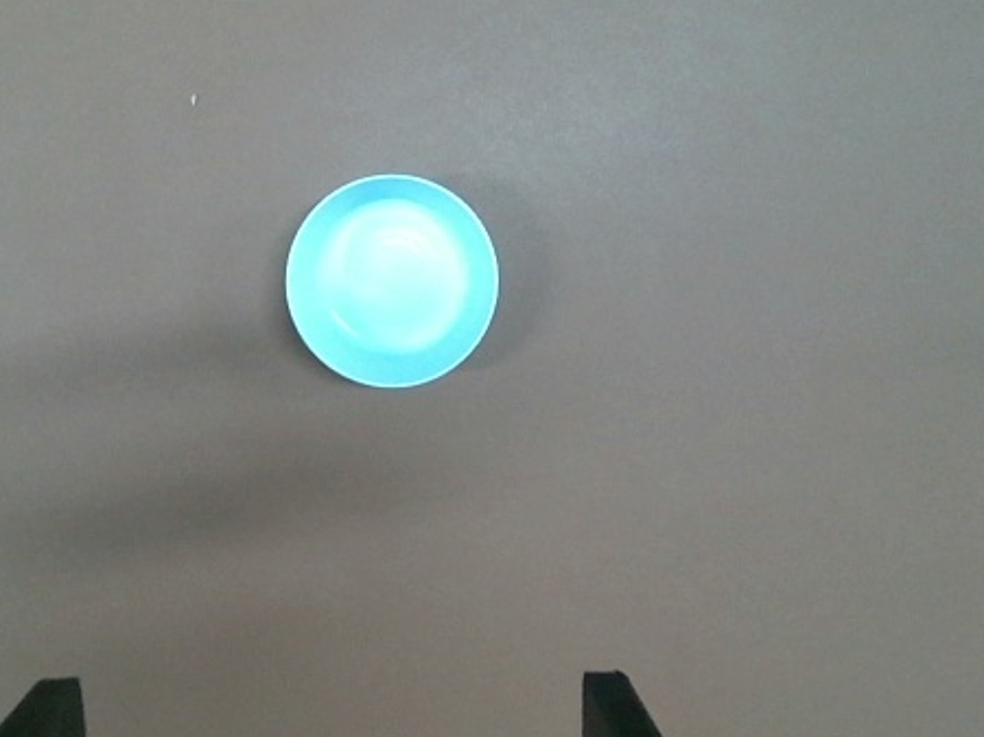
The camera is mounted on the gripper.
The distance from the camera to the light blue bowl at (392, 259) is 20.3 inches.
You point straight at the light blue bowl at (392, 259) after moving 0.6 inches to the right and 3.6 inches up.
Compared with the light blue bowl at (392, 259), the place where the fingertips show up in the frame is lower.
